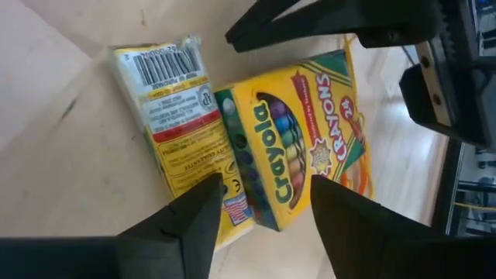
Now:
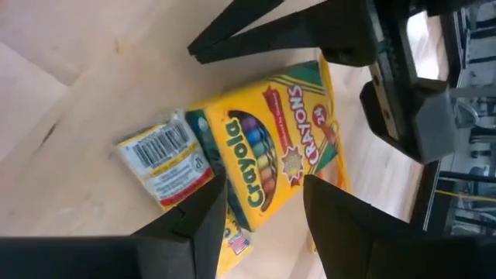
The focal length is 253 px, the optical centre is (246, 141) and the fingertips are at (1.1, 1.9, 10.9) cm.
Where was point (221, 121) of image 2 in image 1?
[249, 103]
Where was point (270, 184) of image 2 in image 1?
[298, 179]
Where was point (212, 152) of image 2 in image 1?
[238, 138]
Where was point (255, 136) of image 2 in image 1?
[283, 123]
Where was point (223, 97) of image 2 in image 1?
[251, 77]
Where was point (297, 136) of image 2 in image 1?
[326, 128]
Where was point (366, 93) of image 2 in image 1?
[409, 79]
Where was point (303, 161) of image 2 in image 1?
[331, 156]
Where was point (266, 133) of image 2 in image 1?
[294, 121]
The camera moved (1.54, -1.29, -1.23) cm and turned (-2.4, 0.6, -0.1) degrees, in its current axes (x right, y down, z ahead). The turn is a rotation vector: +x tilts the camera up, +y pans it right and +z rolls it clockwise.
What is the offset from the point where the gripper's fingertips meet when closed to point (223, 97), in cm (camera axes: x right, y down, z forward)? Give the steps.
In image 1: (251, 77)
Lens distortion: small
Without the rotation = (251, 77) rotated by (2.4, -0.6, 0.1) degrees = (249, 66)
Shift in y = 66 - 97 = -31 px
Pixels from centre = 66 - 141 = -75 px
Depth = (focal length * move down - pixels from centre * move ahead) / shift = (253 * (-1.29) - (-75) * (-1.23)) / (-31) = (-326.37 - 92.25) / (-31) = -418.62 / (-31) = 13.5 cm
Right of the camera = (x - centre x) * depth / focal length = (223 - 246) * 13.5 / 253 = -1.2 cm
Down from the camera = (y - centre y) * depth / focal length = (97 - 141) * 13.5 / 253 = -2.3 cm
From the fingertips = (right, down, depth) - fingertips = (-1.2, -2.3, 13.5) - (1.1, 1.9, 10.9) = (-2.3, -4.2, 2.6) cm
Between the fingers? no
